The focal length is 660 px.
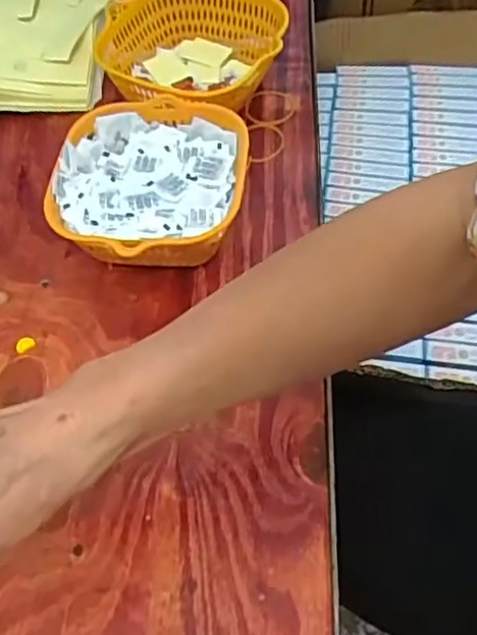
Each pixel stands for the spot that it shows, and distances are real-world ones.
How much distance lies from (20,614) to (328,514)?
179mm

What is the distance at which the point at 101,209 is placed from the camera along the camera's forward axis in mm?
466

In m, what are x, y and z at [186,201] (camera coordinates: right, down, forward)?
(-0.038, -0.083, 0.467)

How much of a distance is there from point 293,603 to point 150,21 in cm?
48.8

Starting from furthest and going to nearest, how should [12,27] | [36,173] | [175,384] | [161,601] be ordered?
[12,27] > [36,173] > [161,601] > [175,384]

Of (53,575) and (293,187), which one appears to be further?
(293,187)

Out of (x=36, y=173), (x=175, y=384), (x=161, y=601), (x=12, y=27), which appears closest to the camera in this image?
(x=175, y=384)

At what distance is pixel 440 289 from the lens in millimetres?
326

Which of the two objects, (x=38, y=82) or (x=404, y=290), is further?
(x=38, y=82)

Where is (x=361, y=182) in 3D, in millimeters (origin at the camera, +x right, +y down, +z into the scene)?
(139, -154, 742)

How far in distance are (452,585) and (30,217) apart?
1.580ft

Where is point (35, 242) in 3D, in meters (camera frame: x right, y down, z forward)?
(-0.160, -0.059, 0.509)

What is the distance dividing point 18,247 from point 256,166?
0.201 m

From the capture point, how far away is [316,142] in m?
0.561

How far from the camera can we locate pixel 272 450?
416 millimetres

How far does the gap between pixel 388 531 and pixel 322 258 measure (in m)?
0.385

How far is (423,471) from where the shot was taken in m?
0.609

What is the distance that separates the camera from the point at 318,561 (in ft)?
1.250

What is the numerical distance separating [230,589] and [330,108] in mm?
601

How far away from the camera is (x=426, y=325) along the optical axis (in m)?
0.338

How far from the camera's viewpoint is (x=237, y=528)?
39.1 cm

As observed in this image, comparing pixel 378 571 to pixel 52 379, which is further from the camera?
pixel 378 571

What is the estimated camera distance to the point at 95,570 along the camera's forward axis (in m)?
0.386
